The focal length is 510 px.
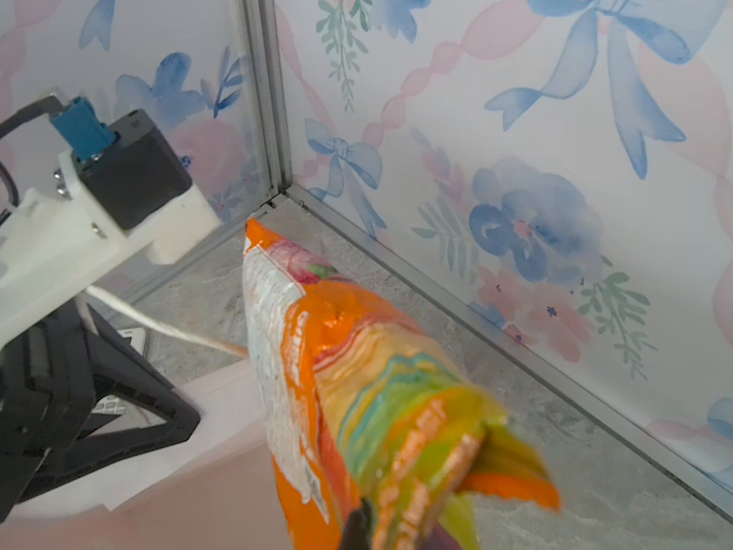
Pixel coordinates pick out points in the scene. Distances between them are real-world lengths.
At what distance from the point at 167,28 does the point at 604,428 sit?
25.02 inches

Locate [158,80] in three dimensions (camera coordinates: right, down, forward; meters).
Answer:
(-0.243, -0.214, 0.594)

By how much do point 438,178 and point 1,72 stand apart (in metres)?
0.439

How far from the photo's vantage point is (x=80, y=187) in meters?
0.176

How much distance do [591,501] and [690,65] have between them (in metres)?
0.379

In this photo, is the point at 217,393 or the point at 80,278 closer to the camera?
the point at 80,278

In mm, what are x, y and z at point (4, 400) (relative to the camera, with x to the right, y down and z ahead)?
(-110, 36, 162)

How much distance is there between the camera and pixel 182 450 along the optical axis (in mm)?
274

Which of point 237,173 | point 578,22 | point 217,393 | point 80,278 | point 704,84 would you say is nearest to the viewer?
point 80,278

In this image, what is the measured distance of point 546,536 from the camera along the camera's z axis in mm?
487

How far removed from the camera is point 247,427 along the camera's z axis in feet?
0.928

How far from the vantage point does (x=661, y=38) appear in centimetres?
35.9

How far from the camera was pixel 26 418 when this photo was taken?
6.60 inches

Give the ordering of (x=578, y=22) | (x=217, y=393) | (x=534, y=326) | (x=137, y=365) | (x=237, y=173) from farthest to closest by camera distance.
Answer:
(x=237, y=173) > (x=534, y=326) > (x=578, y=22) > (x=217, y=393) > (x=137, y=365)

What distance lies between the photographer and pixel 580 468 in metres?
0.526

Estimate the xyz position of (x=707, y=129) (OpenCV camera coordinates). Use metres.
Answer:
(0.253, -0.101, 0.369)

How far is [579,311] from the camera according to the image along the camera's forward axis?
546 millimetres

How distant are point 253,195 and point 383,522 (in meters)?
0.767

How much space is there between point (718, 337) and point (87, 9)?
660 millimetres

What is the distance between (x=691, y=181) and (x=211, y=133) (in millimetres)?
563

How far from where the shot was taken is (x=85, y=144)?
180 millimetres

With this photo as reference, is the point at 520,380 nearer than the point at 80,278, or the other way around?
the point at 80,278

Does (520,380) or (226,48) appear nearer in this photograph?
(520,380)
